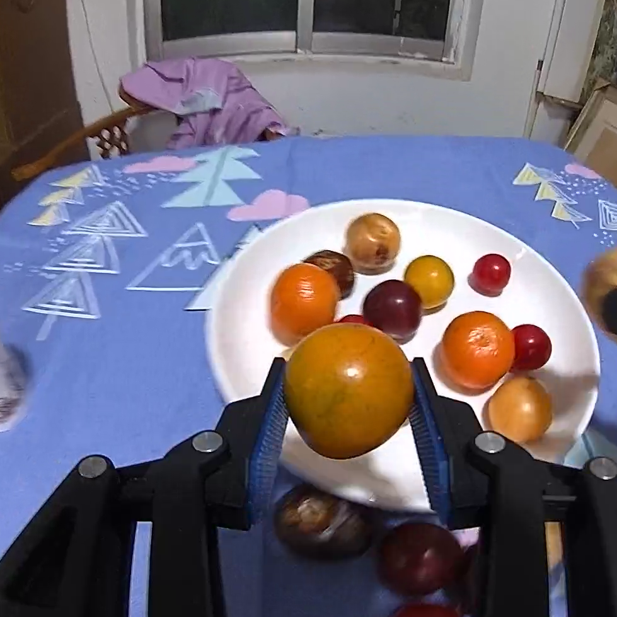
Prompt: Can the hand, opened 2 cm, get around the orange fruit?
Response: No.

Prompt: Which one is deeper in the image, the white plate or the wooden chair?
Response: wooden chair

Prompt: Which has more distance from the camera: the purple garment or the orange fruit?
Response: purple garment

